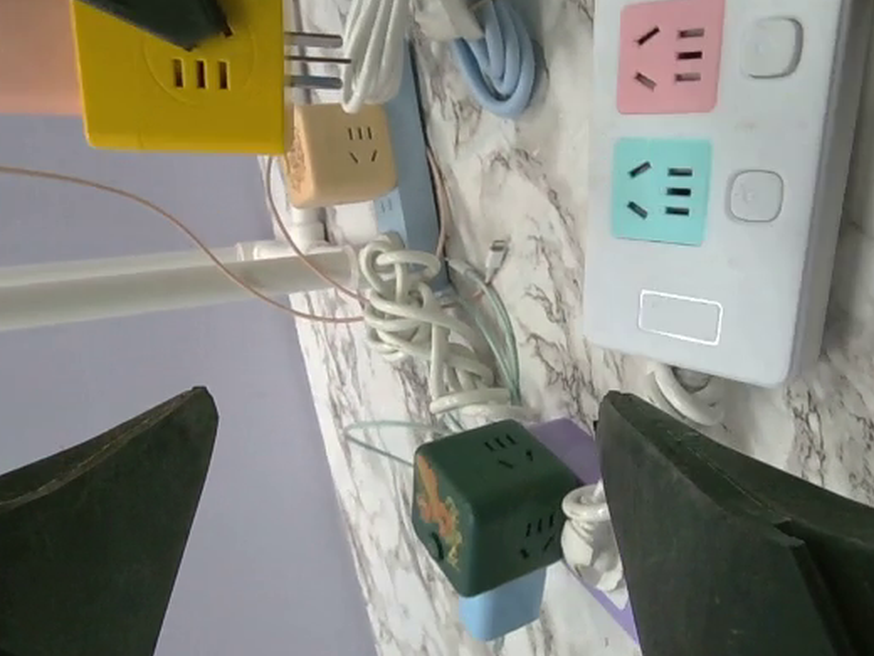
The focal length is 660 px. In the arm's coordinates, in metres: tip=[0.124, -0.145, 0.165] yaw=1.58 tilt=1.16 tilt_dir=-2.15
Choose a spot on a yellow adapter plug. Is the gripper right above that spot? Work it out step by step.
Yellow adapter plug: at (153, 95)
Where the gripper would land: (769, 325)
Offset right in the image ≈ -0.097 m
Offset up in the image ≈ 0.068 m
Image right, in the arm's axes = (cos(yaw), sin(yaw)) = (cos(1.58), sin(1.58)) = (-0.009, 1.000)
Image up, in the arm's axes = (-sin(yaw), cos(yaw)) = (-1.000, -0.009)
Move = offset right × image right + offset up × image up = -0.097 × (-0.009, 1.000) + 0.068 × (-1.000, -0.009) = (-0.067, -0.098) m
New position = tip + move = (0.124, -0.145) + (-0.067, -0.098) = (0.057, -0.243) m
Distance to move = √((-0.067)² + (-0.098)²) = 0.119 m
Lined up (within 0.02 m)? 0.119 ≥ 0.02, so no
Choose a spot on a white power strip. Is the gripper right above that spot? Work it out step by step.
White power strip: at (731, 22)
Where the gripper would land: (769, 325)
Offset right in the image ≈ -0.026 m
Offset up in the image ≈ 0.087 m
Image right, in the arm's axes = (cos(yaw), sin(yaw)) = (cos(1.58), sin(1.58)) = (-0.009, 1.000)
Image up, in the arm's axes = (-sin(yaw), cos(yaw)) = (-1.000, -0.009)
Move = offset right × image right + offset up × image up = -0.026 × (-0.009, 1.000) + 0.087 × (-1.000, -0.009) = (-0.087, -0.027) m
New position = tip + move = (0.124, -0.145) + (-0.087, -0.027) = (0.037, -0.172) m
Distance to move = √((-0.087)² + (-0.027)²) = 0.091 m
Lined up (within 0.02 m)? 0.091 ≥ 0.02, so no
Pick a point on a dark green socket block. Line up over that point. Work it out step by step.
Dark green socket block: at (489, 485)
Where the gripper would land: (769, 325)
Offset right in the image ≈ -0.091 m
Offset up in the image ≈ -0.097 m
Image right, in the arm's axes = (cos(yaw), sin(yaw)) = (cos(1.58), sin(1.58)) = (-0.009, 1.000)
Image up, in the arm's axes = (-sin(yaw), cos(yaw)) = (-1.000, -0.009)
Move = offset right × image right + offset up × image up = -0.091 × (-0.009, 1.000) + (-0.097) × (-1.000, -0.009) = (0.098, -0.090) m
New position = tip + move = (0.124, -0.145) + (0.098, -0.090) = (0.222, -0.235) m
Distance to move = √(0.098² + (-0.090)²) = 0.133 m
Already lined up (within 0.02 m)? 0.133 ≥ 0.02, so no
